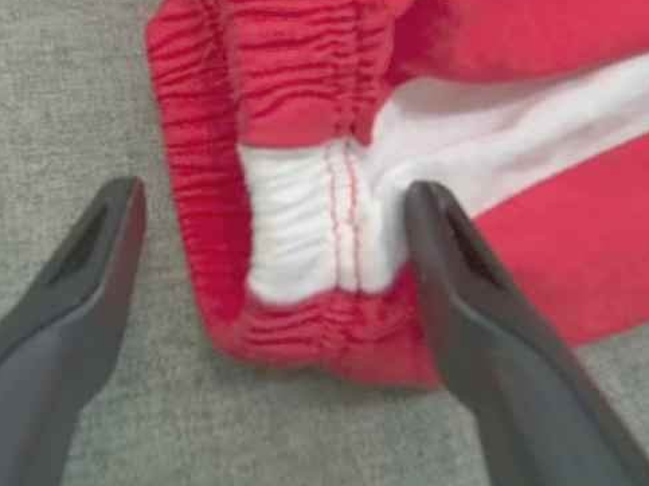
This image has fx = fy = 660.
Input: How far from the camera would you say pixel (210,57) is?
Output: 0.103m.
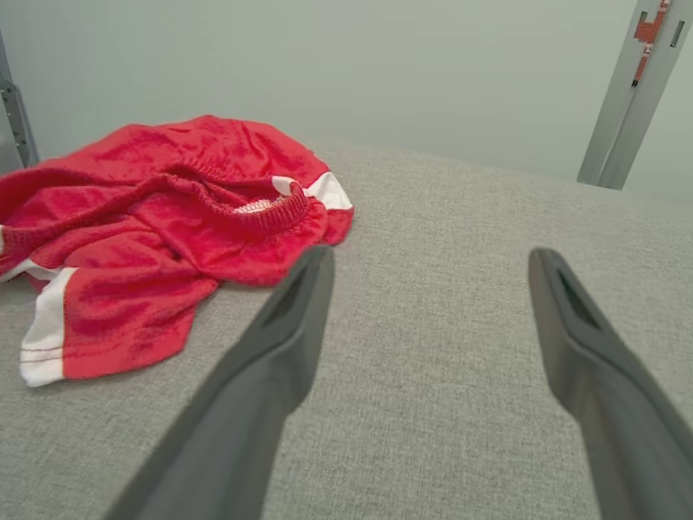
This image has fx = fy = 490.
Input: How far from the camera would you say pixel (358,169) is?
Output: 0.428m.
